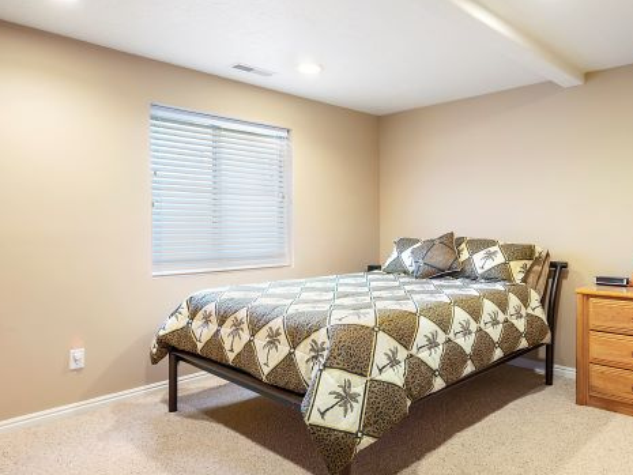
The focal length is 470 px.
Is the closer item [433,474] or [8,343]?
[433,474]

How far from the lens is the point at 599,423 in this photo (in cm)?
253

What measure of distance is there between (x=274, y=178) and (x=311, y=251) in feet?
2.33

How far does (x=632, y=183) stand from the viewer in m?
3.11

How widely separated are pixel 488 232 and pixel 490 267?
615mm

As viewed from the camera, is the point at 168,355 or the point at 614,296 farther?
the point at 168,355

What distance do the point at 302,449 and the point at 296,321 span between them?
0.71 metres

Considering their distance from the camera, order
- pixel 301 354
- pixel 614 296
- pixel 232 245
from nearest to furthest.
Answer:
pixel 301 354 < pixel 614 296 < pixel 232 245

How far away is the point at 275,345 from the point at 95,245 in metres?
1.50

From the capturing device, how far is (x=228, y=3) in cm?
240

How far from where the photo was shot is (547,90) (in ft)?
11.5

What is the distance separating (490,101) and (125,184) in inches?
114

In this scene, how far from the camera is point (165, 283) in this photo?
3.37 meters

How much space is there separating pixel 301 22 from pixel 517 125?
2051 mm

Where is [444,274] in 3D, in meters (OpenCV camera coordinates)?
(1.00, 0.29, 3.60)

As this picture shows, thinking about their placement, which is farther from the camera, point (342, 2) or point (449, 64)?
point (449, 64)

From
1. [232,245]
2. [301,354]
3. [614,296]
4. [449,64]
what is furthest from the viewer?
[232,245]

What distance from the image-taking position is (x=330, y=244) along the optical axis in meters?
4.34

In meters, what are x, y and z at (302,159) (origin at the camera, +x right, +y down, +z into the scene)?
(-0.11, -0.67, 4.12)

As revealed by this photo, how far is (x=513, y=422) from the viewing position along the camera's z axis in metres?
2.61

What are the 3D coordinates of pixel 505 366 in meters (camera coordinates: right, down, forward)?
(1.53, 1.04, 3.68)

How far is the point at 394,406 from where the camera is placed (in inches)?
75.8

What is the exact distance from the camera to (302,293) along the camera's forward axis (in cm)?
279
